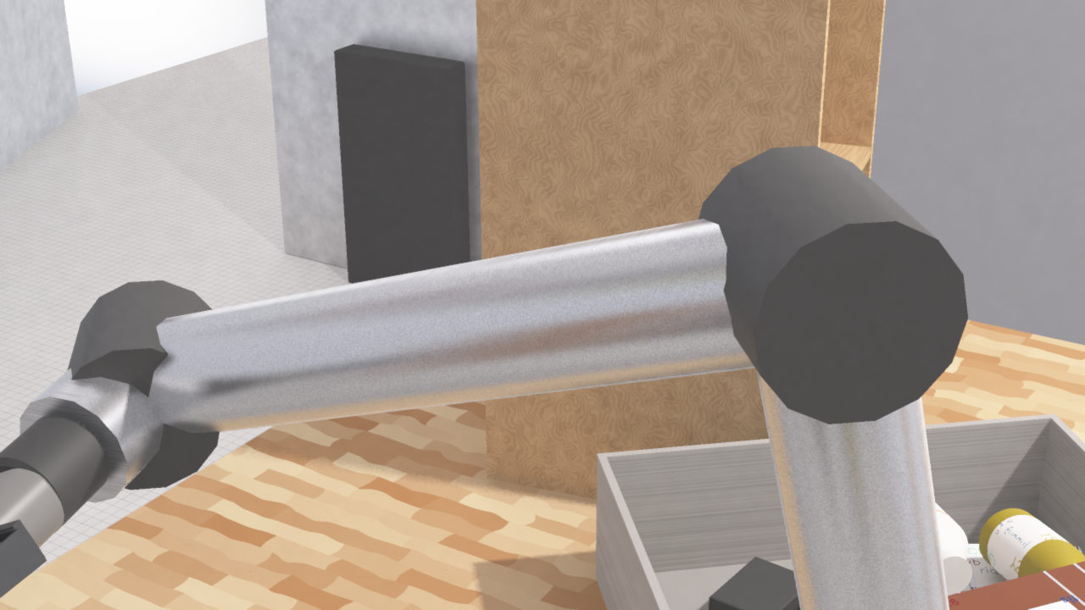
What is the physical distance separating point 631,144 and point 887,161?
1.99 meters

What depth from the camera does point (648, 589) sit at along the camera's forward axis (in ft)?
3.53

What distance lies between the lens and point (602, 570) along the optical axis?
125.5cm

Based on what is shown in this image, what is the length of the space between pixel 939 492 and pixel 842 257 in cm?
79.4

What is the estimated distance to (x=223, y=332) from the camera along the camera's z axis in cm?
77.5

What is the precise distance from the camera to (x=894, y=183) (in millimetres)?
3136

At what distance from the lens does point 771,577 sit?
1.20m

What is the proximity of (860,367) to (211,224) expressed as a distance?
4.20 m

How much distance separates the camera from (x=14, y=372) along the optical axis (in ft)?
12.13

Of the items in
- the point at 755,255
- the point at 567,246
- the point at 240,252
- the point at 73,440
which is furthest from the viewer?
the point at 240,252

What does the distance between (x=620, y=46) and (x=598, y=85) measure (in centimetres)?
3.8

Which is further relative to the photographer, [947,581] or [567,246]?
[947,581]

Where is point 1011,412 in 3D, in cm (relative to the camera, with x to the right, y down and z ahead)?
(48.2, 11.0, 155.7)

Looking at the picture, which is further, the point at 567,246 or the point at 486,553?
the point at 486,553

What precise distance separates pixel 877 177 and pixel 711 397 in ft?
6.38

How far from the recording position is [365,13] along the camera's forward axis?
3928 millimetres

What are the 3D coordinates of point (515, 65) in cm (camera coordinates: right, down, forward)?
(-2.2, -20.0, 126.5)

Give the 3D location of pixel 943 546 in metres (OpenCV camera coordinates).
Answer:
(0.291, 0.175, 1.099)

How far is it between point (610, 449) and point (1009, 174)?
1.88m

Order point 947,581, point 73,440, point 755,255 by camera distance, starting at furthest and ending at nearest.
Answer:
point 947,581 > point 73,440 > point 755,255

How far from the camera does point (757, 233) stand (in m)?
0.59

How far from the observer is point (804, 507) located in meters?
0.64

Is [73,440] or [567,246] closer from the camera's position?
[567,246]
